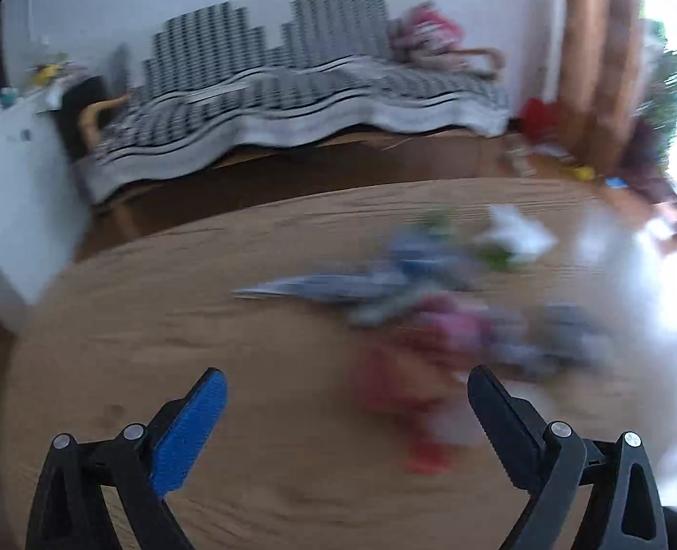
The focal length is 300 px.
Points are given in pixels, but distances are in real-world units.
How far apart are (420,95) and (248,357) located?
1.009 meters

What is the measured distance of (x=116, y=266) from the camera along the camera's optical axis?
1.183 feet

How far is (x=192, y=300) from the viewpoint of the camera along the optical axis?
31.0cm

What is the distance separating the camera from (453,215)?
1.257ft

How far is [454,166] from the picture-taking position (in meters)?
1.385

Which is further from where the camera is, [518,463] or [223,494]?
[223,494]

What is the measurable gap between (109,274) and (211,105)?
2.382 ft

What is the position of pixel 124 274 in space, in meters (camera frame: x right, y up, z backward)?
(-0.307, 0.004, -0.348)

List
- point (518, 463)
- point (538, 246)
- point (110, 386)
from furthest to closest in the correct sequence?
point (538, 246)
point (110, 386)
point (518, 463)

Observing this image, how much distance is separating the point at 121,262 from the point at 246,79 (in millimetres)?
1031

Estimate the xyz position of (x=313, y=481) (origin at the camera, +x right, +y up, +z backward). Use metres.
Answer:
(-0.020, -0.156, -0.186)

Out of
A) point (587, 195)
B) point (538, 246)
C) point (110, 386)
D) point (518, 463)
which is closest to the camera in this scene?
point (518, 463)

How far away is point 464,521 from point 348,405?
0.139 m

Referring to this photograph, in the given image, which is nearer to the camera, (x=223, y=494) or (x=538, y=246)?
(x=223, y=494)

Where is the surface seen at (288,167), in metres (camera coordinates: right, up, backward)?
(-0.251, 0.542, -1.422)

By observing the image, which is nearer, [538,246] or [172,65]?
[538,246]

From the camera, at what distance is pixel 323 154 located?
1497 mm

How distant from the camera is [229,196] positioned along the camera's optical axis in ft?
4.190

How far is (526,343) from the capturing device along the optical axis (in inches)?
9.43

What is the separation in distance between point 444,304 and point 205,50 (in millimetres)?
1491

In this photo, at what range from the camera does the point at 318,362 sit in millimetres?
255

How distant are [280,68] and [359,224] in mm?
1178

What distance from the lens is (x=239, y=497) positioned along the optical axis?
17.6 centimetres
